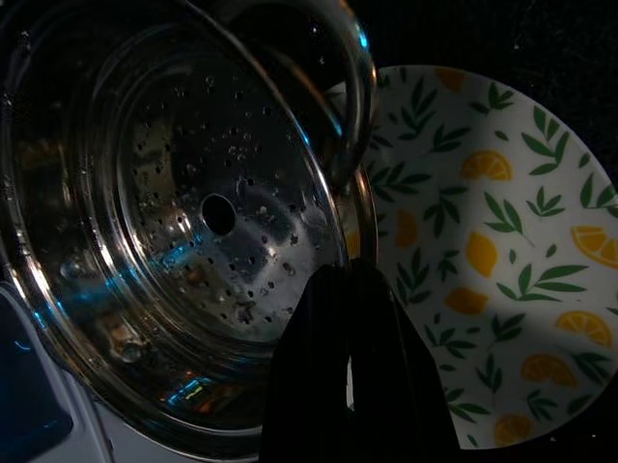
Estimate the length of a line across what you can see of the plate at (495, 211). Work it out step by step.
Physical size ≈ 15.1 cm
Edge pixels: (475, 75), (530, 439)
Size in the image = √((530 - 475)² + (439 - 75)²) = 368 px
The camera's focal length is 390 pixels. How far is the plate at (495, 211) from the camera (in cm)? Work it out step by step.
Distance from the camera = focal length × physical size / size in the image = 390 × 15.1 / 368 = 16.0 cm
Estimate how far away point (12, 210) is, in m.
0.18
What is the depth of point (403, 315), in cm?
8.2
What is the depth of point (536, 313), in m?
0.16
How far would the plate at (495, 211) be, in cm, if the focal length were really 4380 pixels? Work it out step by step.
Distance from the camera = focal length × physical size / size in the image = 4380 × 15.1 / 368 = 179.7 cm
